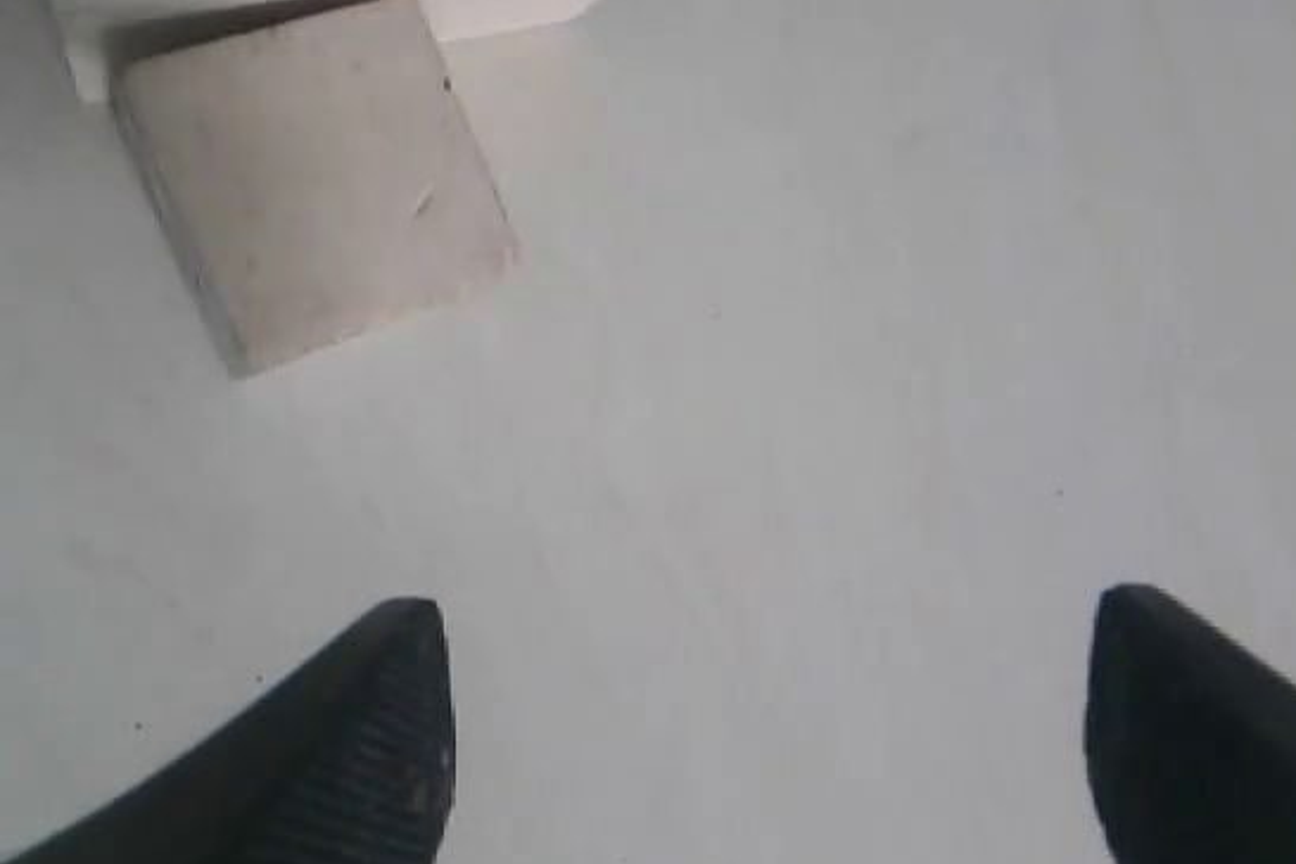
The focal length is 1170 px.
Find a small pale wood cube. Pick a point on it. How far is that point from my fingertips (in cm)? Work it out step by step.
Where the fingertips would meet: at (771, 679), depth: about 12.0 cm
Small pale wood cube: at (309, 155), depth: about 15.3 cm
Ahead = object depth - fingertip depth = 15.3 - 12.0 = 3.3 cm
Right of the fingertips: about -5.9 cm
Down from the fingertips: about -5.9 cm
Total distance = sqrt(ahead^2 + right^2 + down^2) = sqrt(3.3^2 + (-5.9)^2 + (-5.9)^2) = 9.0 cm
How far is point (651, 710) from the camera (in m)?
0.211
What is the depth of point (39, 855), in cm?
7.4
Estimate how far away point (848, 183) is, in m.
0.234
